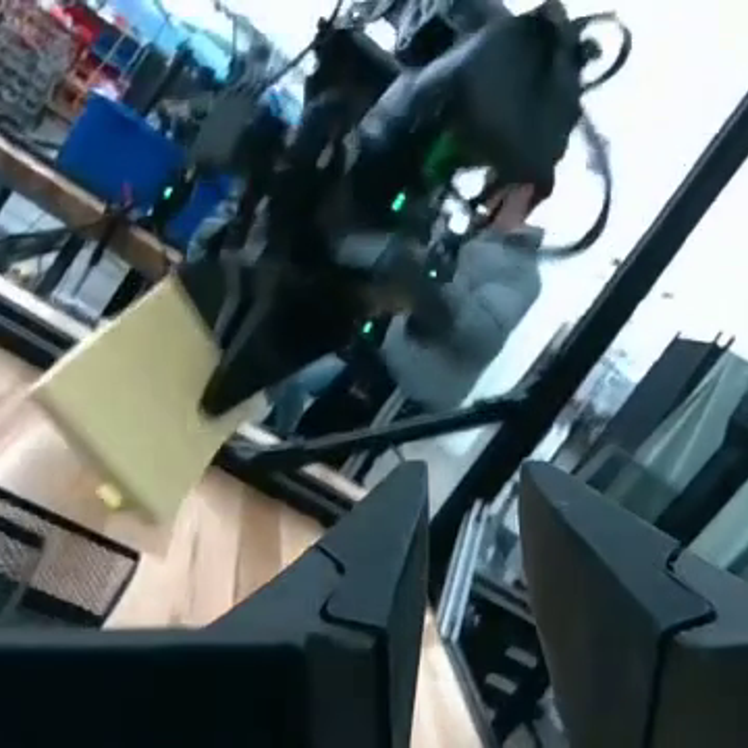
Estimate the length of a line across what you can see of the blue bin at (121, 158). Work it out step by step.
Actual size: about 29.5 cm
Edge pixels: (73, 125), (165, 186)
Apparent size = sqrt((165 - 73)^2 + (186 - 125)^2) = 110 px
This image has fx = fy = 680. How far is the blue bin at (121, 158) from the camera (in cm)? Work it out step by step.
Depth = focal length * actual size / apparent size = 680 * 29.5 / 110 = 182.4 cm
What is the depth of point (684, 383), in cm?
317.9
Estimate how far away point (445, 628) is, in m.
0.68
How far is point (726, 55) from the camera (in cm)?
332.4
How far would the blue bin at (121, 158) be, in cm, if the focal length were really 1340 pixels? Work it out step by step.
Depth = focal length * actual size / apparent size = 1340 * 29.5 / 110 = 359.4 cm
